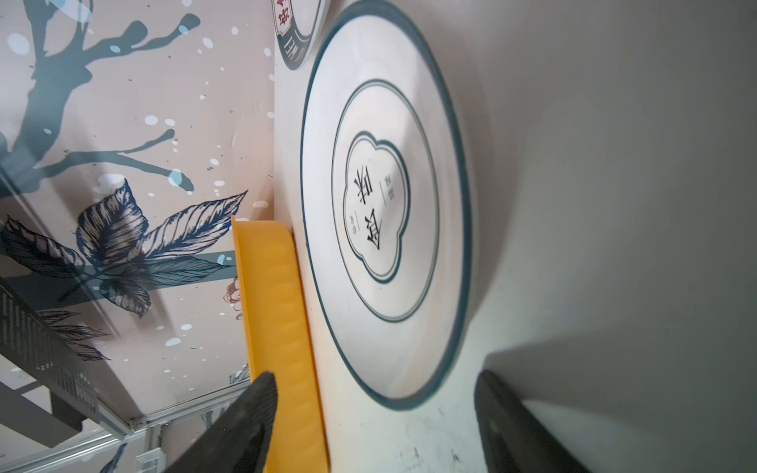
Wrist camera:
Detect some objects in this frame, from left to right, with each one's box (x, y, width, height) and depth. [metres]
- yellow bench: [232, 220, 97, 253]; 0.311 m
- white plate: [272, 0, 58, 70]; 0.217 m
- white plate: [301, 1, 171, 408]; 0.141 m

